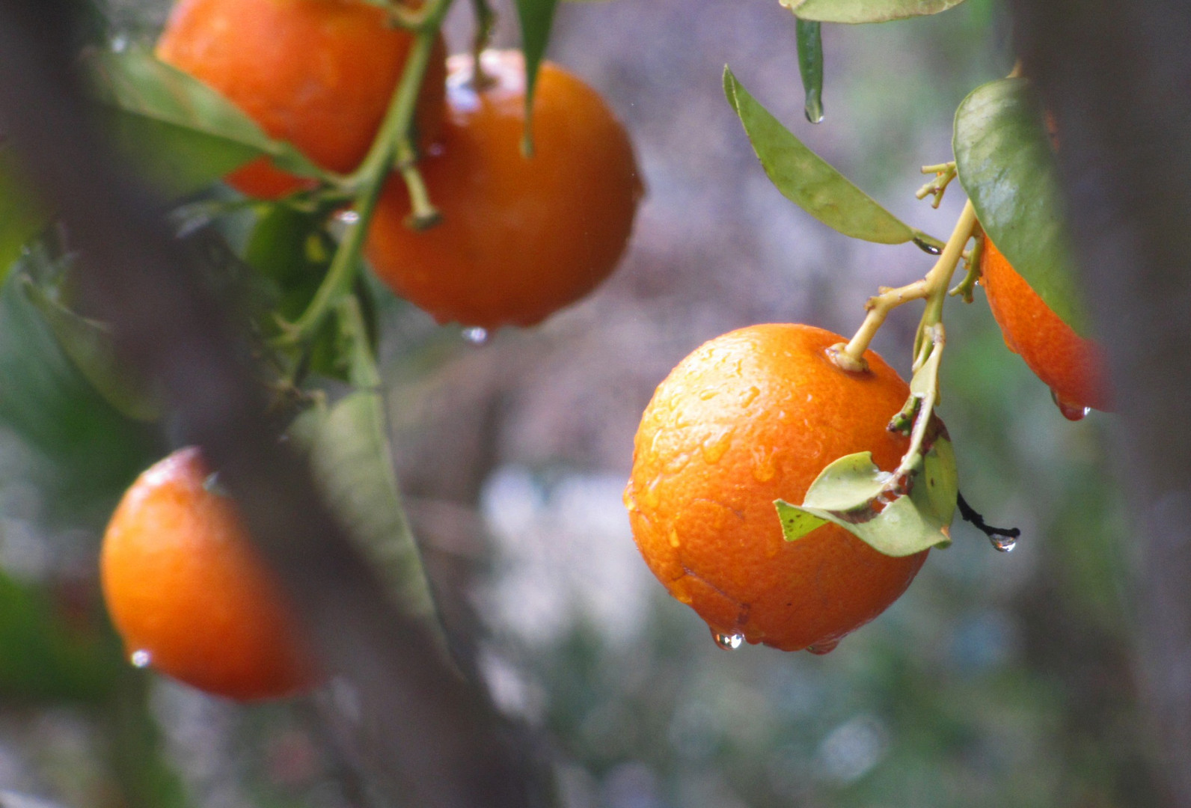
Prompt: Compute the depth of the ripe orange fruit near 752,464 in camera coordinates. [centimeters] Tell me briefly.
Response: It's 32.0 cm away.

Prompt: Let me check the distance from the curled leaf near 1017,188 to the ripe orange fruit near 752,464. [centimeters] Tell me briefly.
Response: Just about 7.3 cm.

Prompt: Looking at this photo, what's the depth of the fruit stem near 909,293? [centimeters] Tell me briefly.
Response: The depth is 31.7 cm.

Prompt: Can you tell how much farther the camera is from the spot at pixel 280,88 than from the curled leaf near 1017,188? [centimeters] Tell me briefly.
Response: Roughly 11.9 cm farther from the camera.

Prompt: Under 10 cm from the camera, the spot at pixel 91,139? Reply YES or NO.
Response: NO

